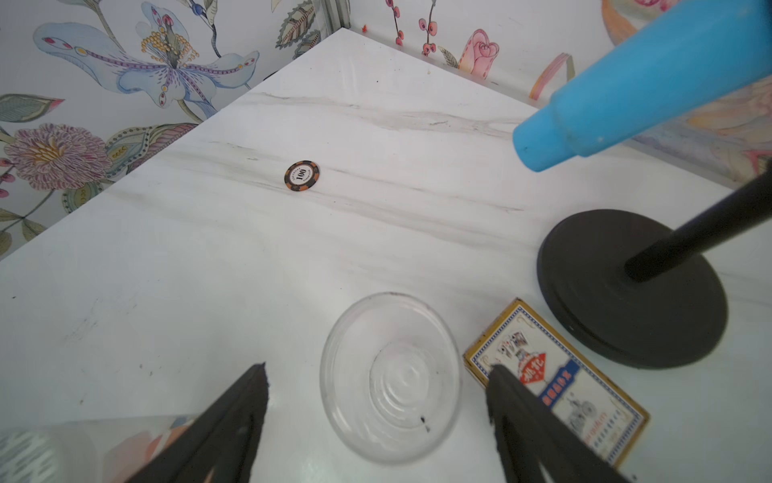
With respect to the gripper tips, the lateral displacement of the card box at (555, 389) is 4.3 inches right.
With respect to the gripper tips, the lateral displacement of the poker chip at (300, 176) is 3.5 inches left.
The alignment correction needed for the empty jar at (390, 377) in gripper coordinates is 0.3 inches right and 3.5 inches down.
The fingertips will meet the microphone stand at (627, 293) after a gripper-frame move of 6.8 inches right, 1.2 inches down and 3.5 inches forward.
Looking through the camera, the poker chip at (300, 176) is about 12.1 inches away.
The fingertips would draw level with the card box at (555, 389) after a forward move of 1.8 inches.
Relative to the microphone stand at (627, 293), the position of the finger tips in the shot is lower.
